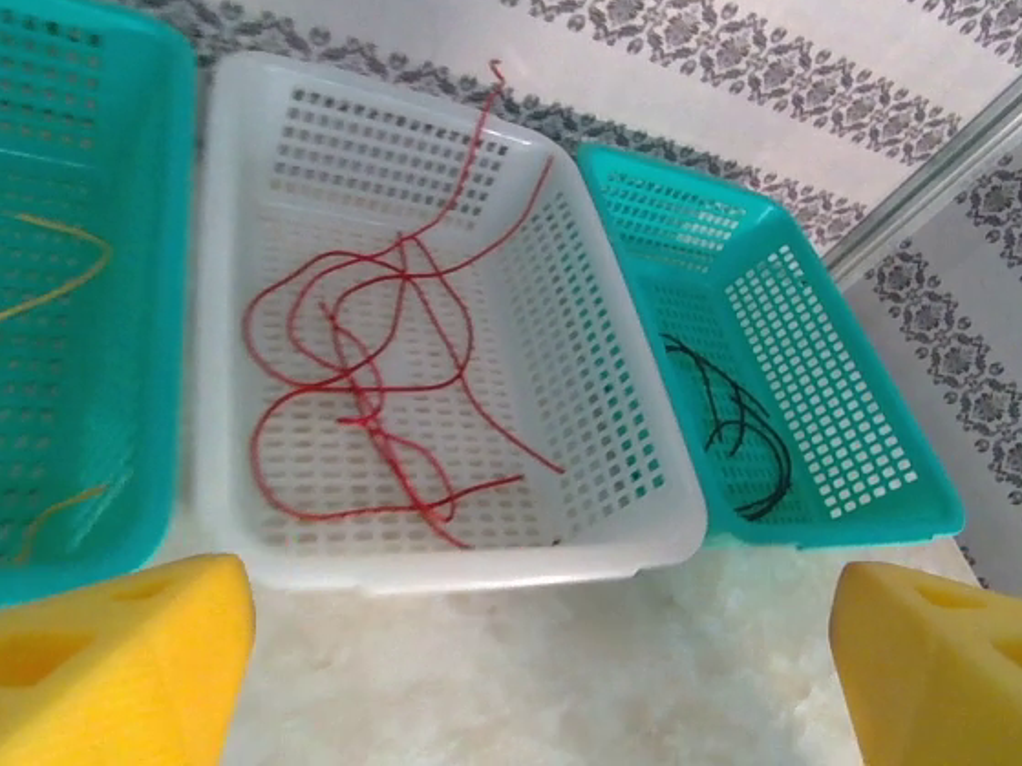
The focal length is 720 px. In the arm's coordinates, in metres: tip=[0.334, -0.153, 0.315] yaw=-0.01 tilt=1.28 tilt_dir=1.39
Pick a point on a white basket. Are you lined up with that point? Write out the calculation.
White basket: at (567, 565)
Going straight down, the gripper lands: below the image
Error right in the image ≈ 0.121 m
Error up in the image ≈ 0.118 m
Image right, in the arm's axes = (cos(yaw), sin(yaw)) = (cos(-0.01), sin(-0.01)) = (1.000, -0.010)
Image up, in the arm's axes = (-sin(yaw), cos(yaw)) = (0.010, 1.000)
Move = error right * image right + error up * image up = 0.121 * (1.000, -0.010) + 0.118 * (0.010, 1.000) = (0.122, 0.117) m
New position = tip + move = (0.334, -0.153) + (0.122, 0.117) = (0.456, -0.036) m
Distance to move = sqrt(0.122^2 + 0.117^2) = 0.169 m
Lined up (within 0.02 m)? 0.169 >= 0.02, so no
